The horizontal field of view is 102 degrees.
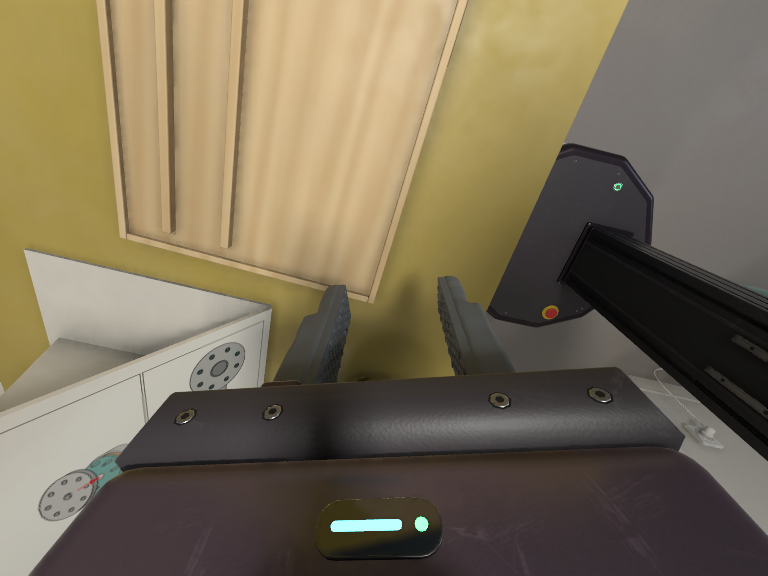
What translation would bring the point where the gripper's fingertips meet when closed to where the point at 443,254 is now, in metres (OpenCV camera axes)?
(0.041, -0.030, 0.073)

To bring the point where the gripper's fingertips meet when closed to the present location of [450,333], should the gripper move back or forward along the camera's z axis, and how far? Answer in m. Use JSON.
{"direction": "back", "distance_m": 0.042}

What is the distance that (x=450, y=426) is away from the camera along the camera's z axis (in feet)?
0.206

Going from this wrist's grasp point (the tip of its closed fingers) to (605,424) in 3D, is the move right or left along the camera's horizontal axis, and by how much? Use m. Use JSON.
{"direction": "right", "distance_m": 0.038}

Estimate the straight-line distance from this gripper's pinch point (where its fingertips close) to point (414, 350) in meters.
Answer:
0.126

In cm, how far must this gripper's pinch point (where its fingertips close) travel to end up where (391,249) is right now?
8.0

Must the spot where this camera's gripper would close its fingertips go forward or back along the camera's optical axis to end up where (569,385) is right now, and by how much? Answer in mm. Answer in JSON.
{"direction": "back", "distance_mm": 95}

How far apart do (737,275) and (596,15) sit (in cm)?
154.1

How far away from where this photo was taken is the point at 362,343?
0.275 meters

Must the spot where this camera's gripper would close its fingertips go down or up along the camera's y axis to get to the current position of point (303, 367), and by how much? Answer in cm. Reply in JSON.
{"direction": "down", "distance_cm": 2.1}

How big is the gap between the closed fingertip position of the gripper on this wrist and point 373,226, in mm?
75

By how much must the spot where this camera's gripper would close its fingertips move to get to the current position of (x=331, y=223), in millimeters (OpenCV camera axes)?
(-42, -50, 56)

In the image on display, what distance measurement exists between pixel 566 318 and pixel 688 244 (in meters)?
0.596

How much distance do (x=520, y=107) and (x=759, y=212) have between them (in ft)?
4.799

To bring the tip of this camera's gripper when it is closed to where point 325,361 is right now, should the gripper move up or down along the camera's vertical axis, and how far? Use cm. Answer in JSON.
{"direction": "down", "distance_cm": 2.1}

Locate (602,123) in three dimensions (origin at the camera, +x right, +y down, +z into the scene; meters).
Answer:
(0.662, -0.498, 0.944)

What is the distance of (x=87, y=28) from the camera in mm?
181

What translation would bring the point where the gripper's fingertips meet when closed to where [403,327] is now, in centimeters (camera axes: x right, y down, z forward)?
(1.2, 2.9, 10.3)

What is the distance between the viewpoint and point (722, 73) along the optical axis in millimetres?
882

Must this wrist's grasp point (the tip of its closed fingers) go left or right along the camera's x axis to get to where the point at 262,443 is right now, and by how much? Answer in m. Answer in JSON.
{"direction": "left", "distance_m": 0.029}
